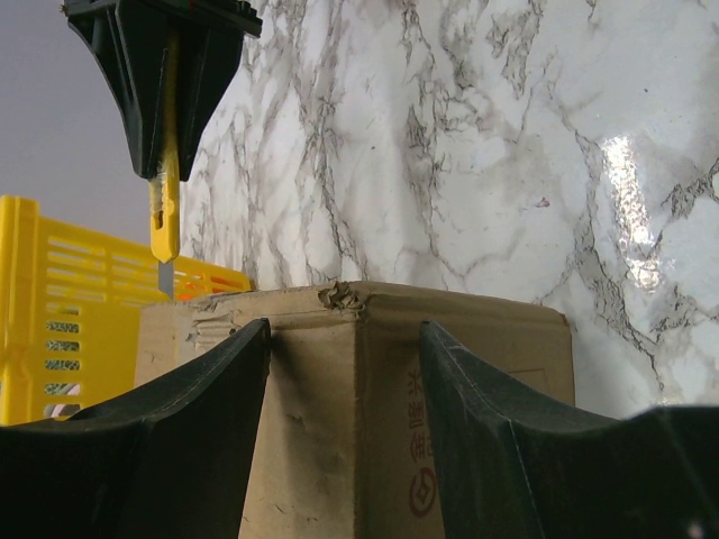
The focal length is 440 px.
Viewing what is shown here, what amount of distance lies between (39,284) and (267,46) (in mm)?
400

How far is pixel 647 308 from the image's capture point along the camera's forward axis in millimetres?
238

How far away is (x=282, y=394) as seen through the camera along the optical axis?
0.146m

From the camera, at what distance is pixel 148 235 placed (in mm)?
698

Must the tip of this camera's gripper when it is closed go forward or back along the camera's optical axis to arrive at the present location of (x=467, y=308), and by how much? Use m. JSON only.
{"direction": "forward", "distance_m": 0.028}

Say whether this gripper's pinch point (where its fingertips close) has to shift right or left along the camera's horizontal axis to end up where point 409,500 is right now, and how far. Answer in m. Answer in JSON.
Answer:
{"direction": "right", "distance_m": 0.021}

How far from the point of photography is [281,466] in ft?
0.476

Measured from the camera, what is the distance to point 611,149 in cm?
25.9

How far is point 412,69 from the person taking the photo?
0.381m

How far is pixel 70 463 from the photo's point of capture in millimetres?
49

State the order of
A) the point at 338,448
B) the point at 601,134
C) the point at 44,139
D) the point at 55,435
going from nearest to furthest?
the point at 55,435 < the point at 338,448 < the point at 601,134 < the point at 44,139

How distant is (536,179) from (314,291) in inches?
8.33

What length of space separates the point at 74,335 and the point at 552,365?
1.128ft

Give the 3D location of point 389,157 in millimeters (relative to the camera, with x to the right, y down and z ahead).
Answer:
(24, -103, 389)

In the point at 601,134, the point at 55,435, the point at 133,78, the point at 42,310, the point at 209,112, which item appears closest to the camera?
the point at 55,435

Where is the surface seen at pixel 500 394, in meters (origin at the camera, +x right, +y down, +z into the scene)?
(0.026, 0.023, 0.084)

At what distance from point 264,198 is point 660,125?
1.318 feet

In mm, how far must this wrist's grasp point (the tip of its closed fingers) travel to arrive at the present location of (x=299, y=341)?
16

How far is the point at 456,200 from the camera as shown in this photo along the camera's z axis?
33.4cm

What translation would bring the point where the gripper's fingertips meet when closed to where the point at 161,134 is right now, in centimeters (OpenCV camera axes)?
(-9.7, -9.1, 7.6)

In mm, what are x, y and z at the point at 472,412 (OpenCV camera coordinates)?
(20, 25, 78)

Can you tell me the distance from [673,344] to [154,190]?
284mm

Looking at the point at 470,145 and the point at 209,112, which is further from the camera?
the point at 470,145

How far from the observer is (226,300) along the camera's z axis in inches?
6.97

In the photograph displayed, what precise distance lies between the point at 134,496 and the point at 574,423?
6.5 centimetres

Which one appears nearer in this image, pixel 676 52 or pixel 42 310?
pixel 676 52

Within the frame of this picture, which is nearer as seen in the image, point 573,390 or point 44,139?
point 573,390
